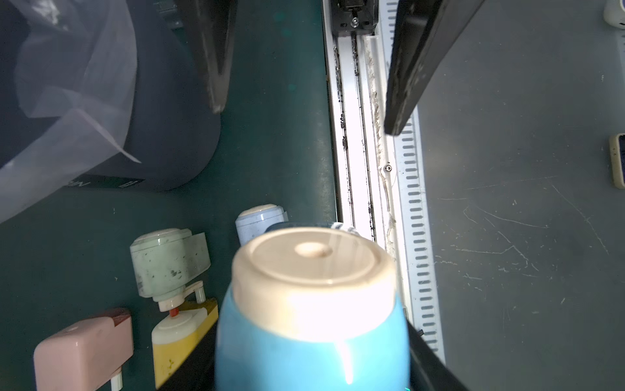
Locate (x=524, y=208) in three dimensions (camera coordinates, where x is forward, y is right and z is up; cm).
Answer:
(32.5, 32.1, -2.7)

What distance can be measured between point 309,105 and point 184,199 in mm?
232

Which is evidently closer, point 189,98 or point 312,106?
point 189,98

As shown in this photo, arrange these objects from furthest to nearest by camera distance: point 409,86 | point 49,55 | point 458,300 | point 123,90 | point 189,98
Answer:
point 458,300 > point 189,98 > point 123,90 > point 49,55 > point 409,86

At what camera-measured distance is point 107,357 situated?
27.0 centimetres

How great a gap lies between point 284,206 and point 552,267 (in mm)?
402

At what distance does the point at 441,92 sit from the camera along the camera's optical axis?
338mm

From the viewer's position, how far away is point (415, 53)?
72 mm

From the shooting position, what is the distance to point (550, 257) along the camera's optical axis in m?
0.320

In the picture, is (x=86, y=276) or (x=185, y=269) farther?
(x=86, y=276)

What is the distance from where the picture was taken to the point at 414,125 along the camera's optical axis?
336 mm

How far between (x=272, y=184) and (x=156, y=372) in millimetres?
240

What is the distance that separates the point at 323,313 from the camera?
0.050m

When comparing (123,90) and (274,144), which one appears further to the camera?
(274,144)

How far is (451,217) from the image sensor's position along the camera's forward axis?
1.066 ft

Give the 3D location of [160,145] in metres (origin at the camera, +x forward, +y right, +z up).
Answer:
(0.216, -0.146, 0.040)

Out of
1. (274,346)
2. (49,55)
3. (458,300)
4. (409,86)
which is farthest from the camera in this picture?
(458,300)

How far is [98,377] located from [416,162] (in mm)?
483

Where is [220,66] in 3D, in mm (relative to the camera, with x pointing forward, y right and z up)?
(80, -32, 42)

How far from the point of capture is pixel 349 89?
0.342 metres

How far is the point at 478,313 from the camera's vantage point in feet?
1.033

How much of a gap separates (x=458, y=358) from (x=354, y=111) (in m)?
0.367

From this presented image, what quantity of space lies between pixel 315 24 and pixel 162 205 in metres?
0.354
